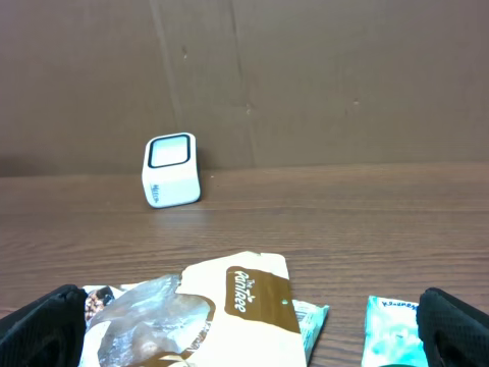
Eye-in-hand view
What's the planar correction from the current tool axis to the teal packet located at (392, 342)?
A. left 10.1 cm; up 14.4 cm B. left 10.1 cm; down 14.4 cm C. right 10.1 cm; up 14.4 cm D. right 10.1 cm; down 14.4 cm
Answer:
D
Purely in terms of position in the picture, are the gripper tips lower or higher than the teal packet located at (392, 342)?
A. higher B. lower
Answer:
A
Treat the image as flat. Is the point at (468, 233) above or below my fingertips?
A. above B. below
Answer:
A
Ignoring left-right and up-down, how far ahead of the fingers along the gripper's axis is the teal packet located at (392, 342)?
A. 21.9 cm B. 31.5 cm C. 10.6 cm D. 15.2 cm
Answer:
C
